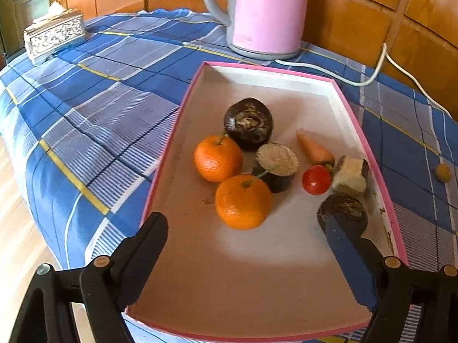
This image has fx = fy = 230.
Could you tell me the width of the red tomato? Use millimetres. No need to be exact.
26

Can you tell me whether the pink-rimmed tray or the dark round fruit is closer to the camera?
dark round fruit

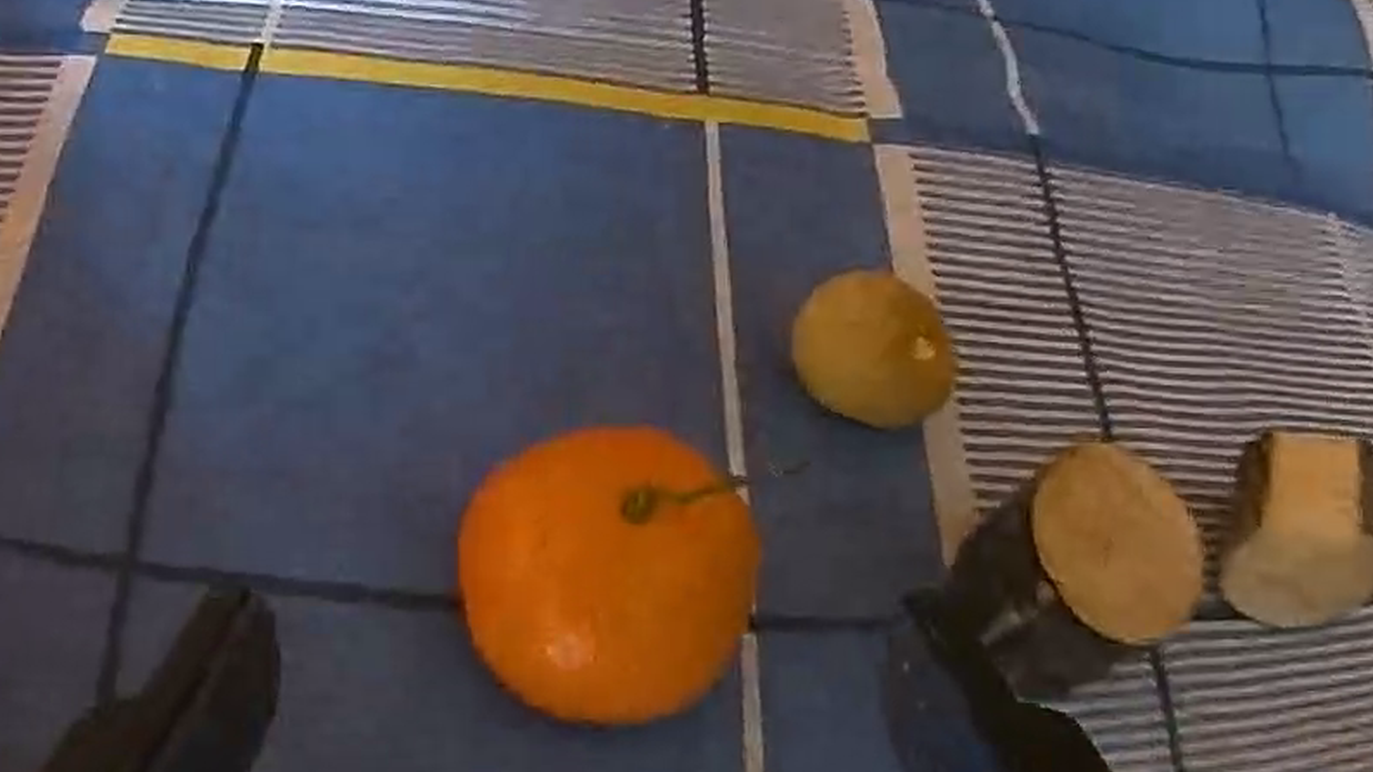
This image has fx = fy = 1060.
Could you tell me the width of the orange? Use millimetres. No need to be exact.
40

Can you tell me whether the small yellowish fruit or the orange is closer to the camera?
orange

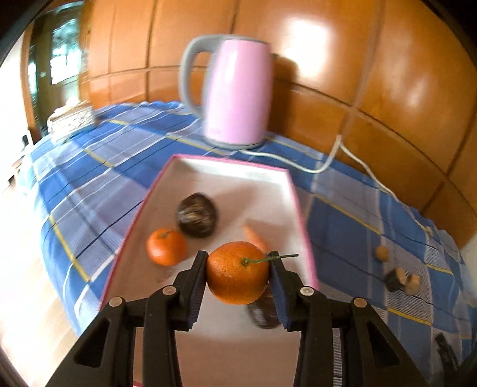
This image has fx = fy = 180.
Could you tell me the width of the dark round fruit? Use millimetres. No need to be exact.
43

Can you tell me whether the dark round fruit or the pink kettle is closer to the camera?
dark round fruit

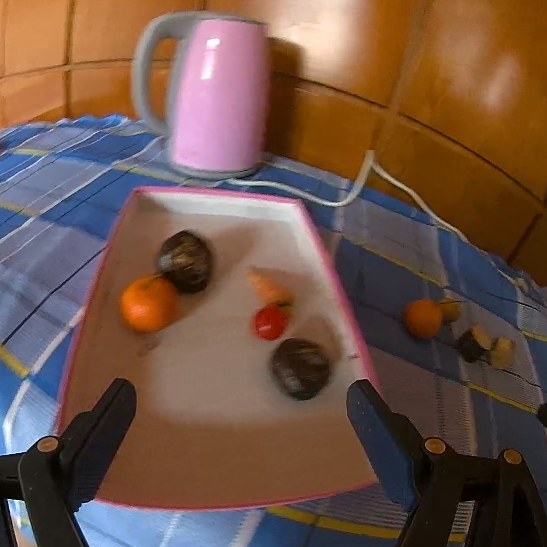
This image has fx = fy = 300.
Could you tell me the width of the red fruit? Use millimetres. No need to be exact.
25

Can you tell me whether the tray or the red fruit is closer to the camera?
red fruit

